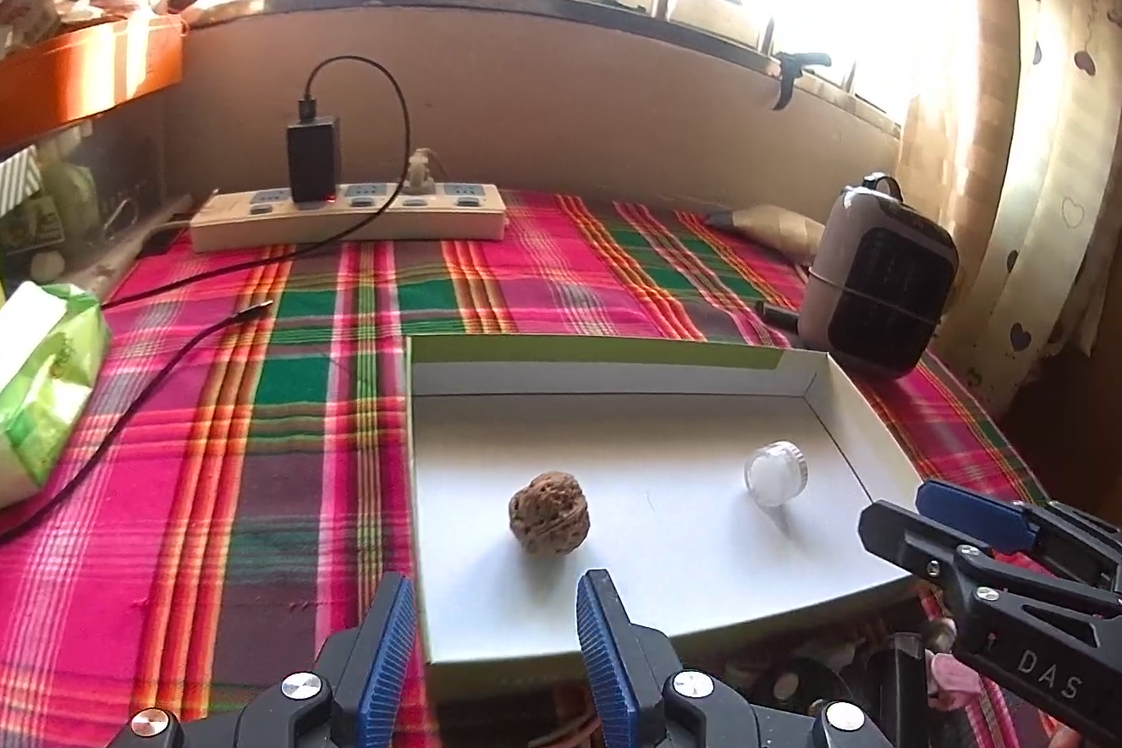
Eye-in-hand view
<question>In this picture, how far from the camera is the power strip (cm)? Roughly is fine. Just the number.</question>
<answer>37</answer>
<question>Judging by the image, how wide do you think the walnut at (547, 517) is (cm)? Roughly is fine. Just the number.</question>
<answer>3</answer>
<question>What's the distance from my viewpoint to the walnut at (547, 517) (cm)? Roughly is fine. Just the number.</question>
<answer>18</answer>
